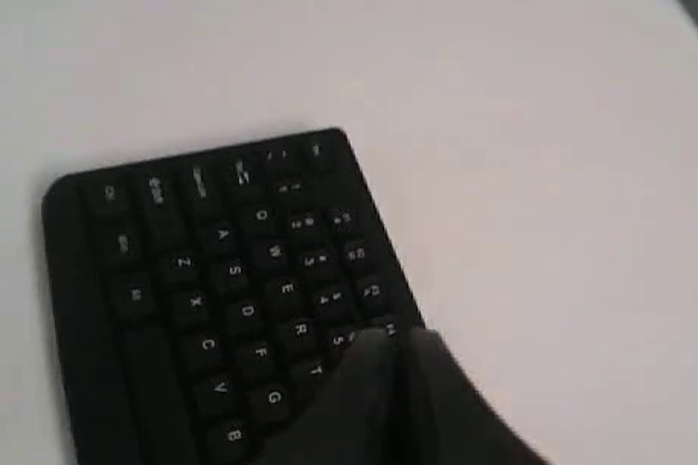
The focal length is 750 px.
How far should you strafe to line up with the keyboard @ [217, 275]? (in millimeters) Leave out the unit. Count left as positive.
+71
Tell me the along-axis distance from the gripper's tips to the keyboard. (in millimeters) Leave out the unit.
186
